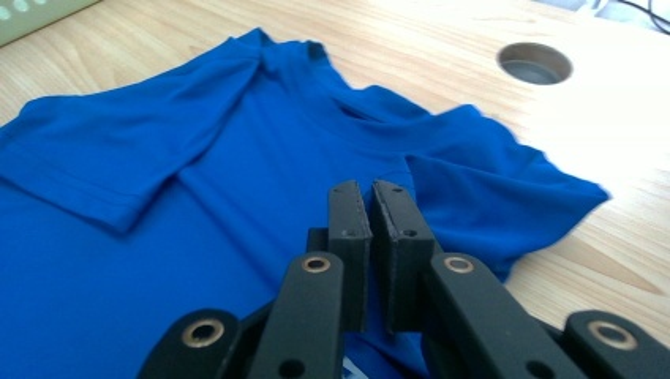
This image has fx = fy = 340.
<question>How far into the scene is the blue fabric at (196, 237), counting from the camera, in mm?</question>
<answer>171 mm</answer>
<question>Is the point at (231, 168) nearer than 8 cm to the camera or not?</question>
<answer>no</answer>
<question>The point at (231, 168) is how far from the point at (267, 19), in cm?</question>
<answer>16.3 cm</answer>
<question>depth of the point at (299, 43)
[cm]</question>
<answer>24.3 cm</answer>
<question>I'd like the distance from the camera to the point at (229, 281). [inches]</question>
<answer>6.2 in</answer>
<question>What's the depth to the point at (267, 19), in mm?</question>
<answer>291 mm</answer>
